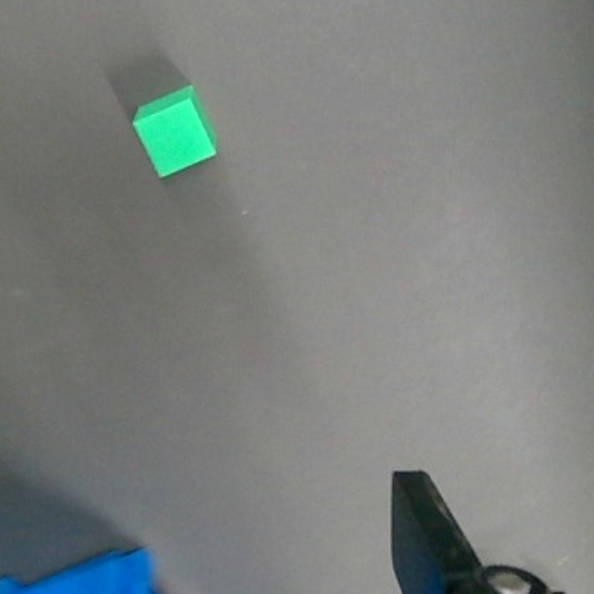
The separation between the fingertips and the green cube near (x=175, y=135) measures 265 mm.
